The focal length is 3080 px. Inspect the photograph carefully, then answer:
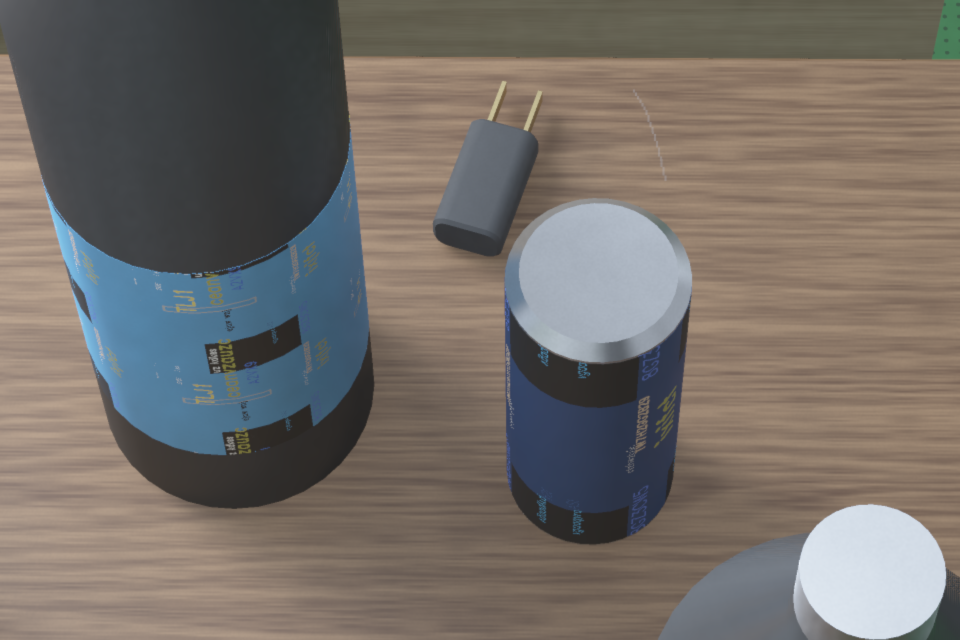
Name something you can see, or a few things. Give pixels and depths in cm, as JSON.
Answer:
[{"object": "plug", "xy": [487, 182], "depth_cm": 101.7}]

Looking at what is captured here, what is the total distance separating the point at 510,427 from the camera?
936mm

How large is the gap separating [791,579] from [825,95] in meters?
0.415

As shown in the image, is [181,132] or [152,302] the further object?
[152,302]

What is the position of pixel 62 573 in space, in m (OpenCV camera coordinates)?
(-0.132, 0.080, 0.971)

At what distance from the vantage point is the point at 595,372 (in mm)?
863

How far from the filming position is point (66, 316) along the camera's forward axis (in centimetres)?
101.4

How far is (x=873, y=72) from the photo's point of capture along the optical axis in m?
1.055

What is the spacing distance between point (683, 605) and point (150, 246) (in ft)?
0.665

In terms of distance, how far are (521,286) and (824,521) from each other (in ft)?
0.793

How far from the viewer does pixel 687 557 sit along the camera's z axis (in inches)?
38.23

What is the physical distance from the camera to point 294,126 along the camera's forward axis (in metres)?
0.804

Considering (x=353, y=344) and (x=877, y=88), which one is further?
(x=877, y=88)

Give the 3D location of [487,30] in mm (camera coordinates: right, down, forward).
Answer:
(4, -141, 1498)

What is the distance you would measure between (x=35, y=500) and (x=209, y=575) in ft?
0.205

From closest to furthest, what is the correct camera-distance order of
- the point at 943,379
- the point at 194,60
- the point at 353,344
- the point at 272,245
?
the point at 194,60 → the point at 272,245 → the point at 353,344 → the point at 943,379

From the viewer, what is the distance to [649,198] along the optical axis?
1.033 m

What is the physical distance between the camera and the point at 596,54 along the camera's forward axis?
1.516m
